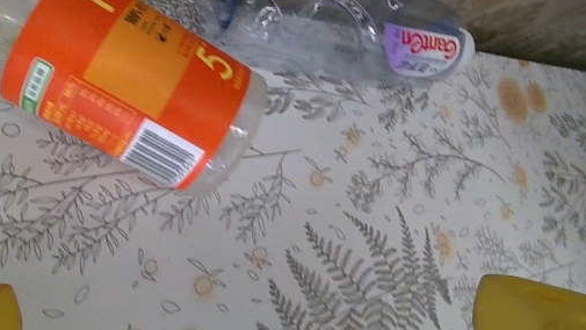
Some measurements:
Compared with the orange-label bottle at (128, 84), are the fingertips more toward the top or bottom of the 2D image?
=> The fingertips are nearer the bottom of the 2D image than the orange-label bottle at (128, 84).
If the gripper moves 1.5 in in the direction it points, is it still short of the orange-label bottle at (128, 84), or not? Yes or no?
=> yes
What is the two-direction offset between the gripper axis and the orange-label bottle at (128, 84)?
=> About 1.5 in to the left and 0.8 in up.
